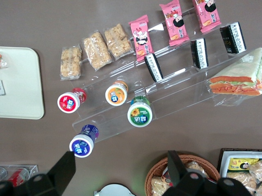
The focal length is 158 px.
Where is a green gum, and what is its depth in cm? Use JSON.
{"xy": [140, 113], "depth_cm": 34.7}
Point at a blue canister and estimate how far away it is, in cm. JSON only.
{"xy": [83, 143], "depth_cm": 37.1}
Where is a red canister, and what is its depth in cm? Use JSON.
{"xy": [69, 101], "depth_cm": 41.1}
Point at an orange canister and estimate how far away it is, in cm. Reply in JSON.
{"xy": [116, 92], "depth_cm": 40.3}
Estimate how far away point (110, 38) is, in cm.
49.6
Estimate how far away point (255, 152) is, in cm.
58.6
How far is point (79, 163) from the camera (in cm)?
66.1
